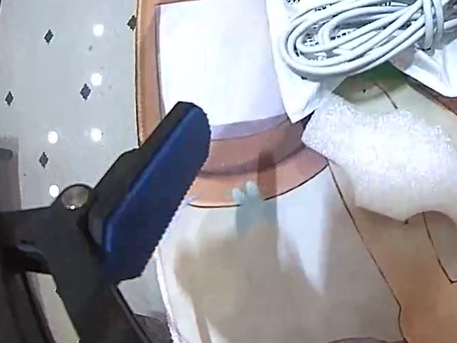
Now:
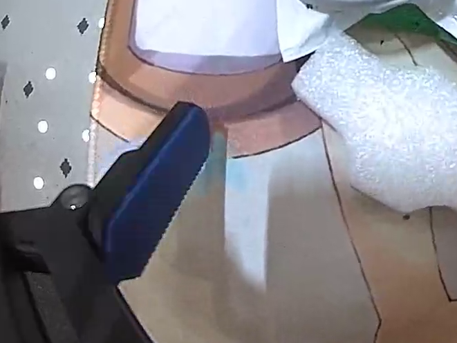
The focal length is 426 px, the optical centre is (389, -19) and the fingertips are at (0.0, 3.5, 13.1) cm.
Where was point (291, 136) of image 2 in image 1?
[306, 175]
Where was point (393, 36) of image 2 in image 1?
[372, 84]
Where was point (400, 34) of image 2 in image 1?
[378, 81]
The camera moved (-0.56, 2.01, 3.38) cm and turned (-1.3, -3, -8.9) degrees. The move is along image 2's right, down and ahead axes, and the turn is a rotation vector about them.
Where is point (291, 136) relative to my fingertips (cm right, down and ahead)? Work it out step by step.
In image 1: (306, 175)
Lens distortion: too large to triangulate
Estimated depth ≈ 12.3 cm
Right of the camera ≈ -3.0 cm
Down from the camera ≈ 4.8 cm
Offset = (right, down, depth) - fingertips = (-3.0, 4.8, 12.3) - (0.0, 3.5, 13.1) = (-3.0, 1.3, -0.8) cm
Would the fingertips close on that exact spot? maybe
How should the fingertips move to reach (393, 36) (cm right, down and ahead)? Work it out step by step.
In image 1: (372, 84)
Lens distortion: small
Corrected for the turn = (372, 84) rotated by (1.3, 3, 8.9) degrees = (379, 72)
Shift in y = 72 - 36 = 36 px
Pixels from centre = 72 - (-19) = 91 px
Depth = (focal length · move down - pixels from centre · move ahead) / shift = (426 · 2.01 - 91 · 3.38) / 36 = (856.26 - 307.58) / 36 = 548.68 / 36 = 15.2 cm
Right of the camera = (x - centre x) · depth / focal length = (393 - 389) · 15.2 / 426 = 0.1 cm
Down from the camera = (y - centre y) · depth / focal length = (36 - (-19)) · 15.2 / 426 = 2.0 cm
Offset = (right, down, depth) - fingertips = (0.1, 2.0, 15.2) - (0.0, 3.5, 13.1) = (0.1, -1.5, 2.1) cm
Would the fingertips close on that exact spot? no
